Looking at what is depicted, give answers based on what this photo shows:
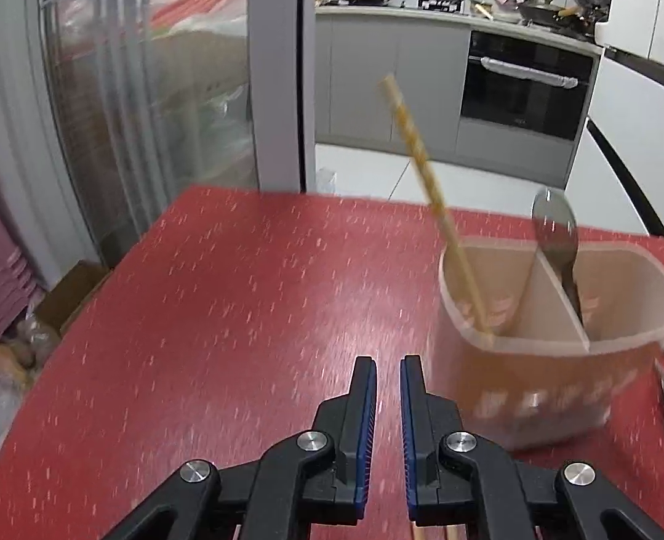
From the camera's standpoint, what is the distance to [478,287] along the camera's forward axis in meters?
0.218

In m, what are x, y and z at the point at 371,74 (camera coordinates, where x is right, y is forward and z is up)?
(0.170, 1.726, 0.979)

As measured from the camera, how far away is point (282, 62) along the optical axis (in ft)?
1.400

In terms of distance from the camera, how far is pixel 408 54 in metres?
1.589

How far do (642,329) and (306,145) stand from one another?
0.472 m

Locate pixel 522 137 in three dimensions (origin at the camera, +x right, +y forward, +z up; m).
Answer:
(0.915, 1.611, 0.658)

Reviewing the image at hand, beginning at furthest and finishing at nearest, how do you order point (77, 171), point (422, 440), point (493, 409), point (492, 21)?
point (492, 21)
point (77, 171)
point (493, 409)
point (422, 440)

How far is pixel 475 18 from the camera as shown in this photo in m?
1.360

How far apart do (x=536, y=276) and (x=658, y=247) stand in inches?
16.86

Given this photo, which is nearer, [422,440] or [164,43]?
[422,440]

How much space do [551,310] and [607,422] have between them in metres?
0.158

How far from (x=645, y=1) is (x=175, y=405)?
3.978ft

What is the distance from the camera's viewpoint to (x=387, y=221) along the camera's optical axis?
1.579ft

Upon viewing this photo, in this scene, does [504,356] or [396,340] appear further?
[396,340]

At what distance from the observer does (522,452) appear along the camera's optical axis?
23.7 cm

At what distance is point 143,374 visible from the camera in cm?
31.1

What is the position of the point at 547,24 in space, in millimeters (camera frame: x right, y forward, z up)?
(973, 1315, 1186)

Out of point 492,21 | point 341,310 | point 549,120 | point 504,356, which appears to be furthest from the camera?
point 549,120

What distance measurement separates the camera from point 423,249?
43.5 centimetres

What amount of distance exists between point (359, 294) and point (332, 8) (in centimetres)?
177.3

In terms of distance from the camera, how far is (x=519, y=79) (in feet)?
4.738

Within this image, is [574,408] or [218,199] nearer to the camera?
[574,408]

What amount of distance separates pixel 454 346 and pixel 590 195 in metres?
1.074
